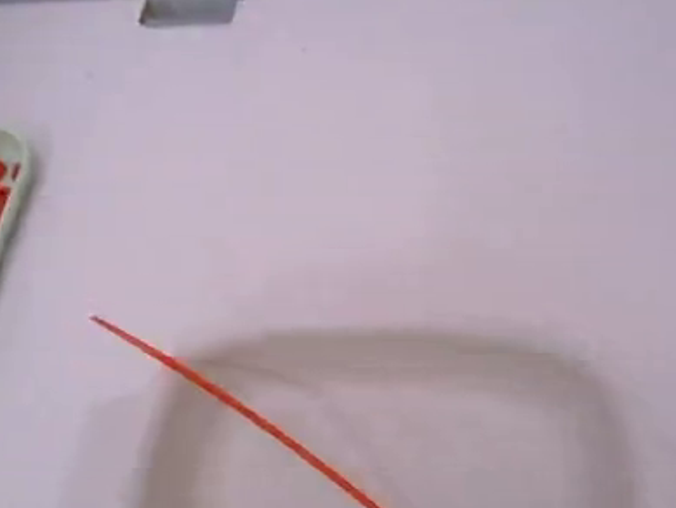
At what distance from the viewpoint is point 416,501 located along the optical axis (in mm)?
265

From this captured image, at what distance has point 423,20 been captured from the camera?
424 millimetres

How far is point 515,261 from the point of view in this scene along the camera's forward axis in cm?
32.3

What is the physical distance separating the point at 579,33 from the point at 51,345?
334 mm

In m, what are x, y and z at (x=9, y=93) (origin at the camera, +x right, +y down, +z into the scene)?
(-0.208, -0.101, 0.444)

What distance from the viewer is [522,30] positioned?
40.6cm

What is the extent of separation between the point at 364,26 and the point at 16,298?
25.5 cm

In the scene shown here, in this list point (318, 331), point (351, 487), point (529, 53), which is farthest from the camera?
point (529, 53)

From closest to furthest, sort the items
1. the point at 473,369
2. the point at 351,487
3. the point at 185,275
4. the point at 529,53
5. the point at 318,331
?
1. the point at 351,487
2. the point at 473,369
3. the point at 318,331
4. the point at 185,275
5. the point at 529,53

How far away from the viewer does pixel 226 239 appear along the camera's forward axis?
0.35 meters

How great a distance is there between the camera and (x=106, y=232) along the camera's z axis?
36.9 cm

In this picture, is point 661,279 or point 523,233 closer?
point 661,279

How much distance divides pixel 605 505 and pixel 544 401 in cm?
4.8

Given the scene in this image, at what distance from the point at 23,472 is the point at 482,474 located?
20.3 cm

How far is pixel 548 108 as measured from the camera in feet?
1.22

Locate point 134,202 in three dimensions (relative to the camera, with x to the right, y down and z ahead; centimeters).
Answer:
(-11.1, -2.7, 37.8)

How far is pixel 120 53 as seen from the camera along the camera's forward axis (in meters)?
0.45

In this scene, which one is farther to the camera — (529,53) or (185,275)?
(529,53)

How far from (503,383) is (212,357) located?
5.24 inches

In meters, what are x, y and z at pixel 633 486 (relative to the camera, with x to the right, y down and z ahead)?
(0.116, 0.091, 0.257)

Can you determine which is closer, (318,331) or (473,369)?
(473,369)

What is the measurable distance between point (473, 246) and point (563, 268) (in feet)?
0.14

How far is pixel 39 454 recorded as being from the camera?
30.4cm
